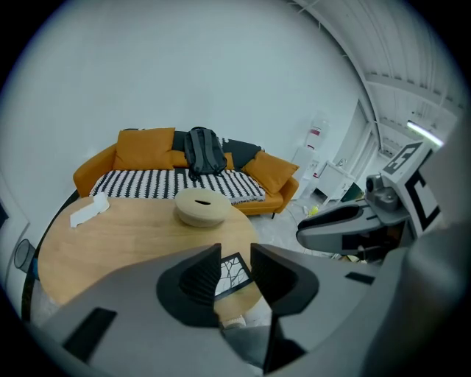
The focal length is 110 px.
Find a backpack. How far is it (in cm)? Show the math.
Position in the image: (204, 150)
Edge pixels: (185, 157), (220, 146)
Span in pixels = √((220 - 185)² + (157 - 146)²) = 37 px
Actual span ≈ 32.5 cm
Distance from the camera = focal length · actual span / span in pixels = 110 · 32.5 / 37 = 96.6 cm
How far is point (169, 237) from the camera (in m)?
0.345
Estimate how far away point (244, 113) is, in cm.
102.6
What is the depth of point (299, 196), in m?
1.933
